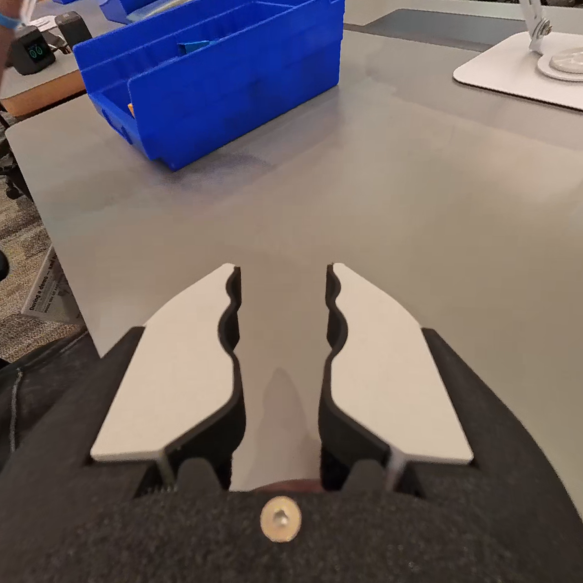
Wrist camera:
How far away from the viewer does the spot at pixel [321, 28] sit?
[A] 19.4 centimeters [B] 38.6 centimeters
B
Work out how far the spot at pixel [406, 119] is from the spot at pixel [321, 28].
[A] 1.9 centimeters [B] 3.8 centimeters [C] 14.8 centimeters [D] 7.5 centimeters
C
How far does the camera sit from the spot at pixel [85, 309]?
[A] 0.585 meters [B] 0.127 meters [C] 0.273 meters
C
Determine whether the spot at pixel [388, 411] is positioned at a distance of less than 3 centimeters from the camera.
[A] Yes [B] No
B
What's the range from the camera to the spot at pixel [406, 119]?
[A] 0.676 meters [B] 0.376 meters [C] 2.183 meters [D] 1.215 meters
B
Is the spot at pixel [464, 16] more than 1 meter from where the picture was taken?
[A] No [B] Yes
A
